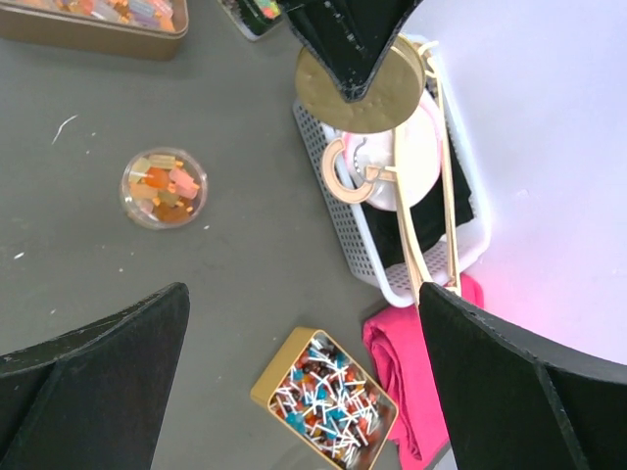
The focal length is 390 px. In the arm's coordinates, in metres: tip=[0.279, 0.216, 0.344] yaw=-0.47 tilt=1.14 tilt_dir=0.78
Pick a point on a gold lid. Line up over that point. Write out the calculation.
Gold lid: pixel (390, 100)
Going straight down, the gripper lands at: (131, 296)
Offset right in the picture ≈ 0.086 m
Offset up in the picture ≈ 0.122 m
Picture right, in the arm's axes = (cos(yaw), sin(yaw)) = (cos(-0.47), sin(-0.47)) = (0.892, -0.453)
Picture up, in the arm's axes = (-sin(yaw), cos(yaw)) = (0.453, 0.892)
Move = offset right · picture right + offset up · picture up = 0.086 · (0.892, -0.453) + 0.122 · (0.453, 0.892) = (0.132, 0.070) m
Target = tip + move = (0.279, 0.216) + (0.132, 0.070) = (0.411, 0.286) m
Distance to move = √(0.132² + 0.070²) = 0.149 m
Already lined up (within 0.02 m)? 0.149 ≥ 0.02, so no
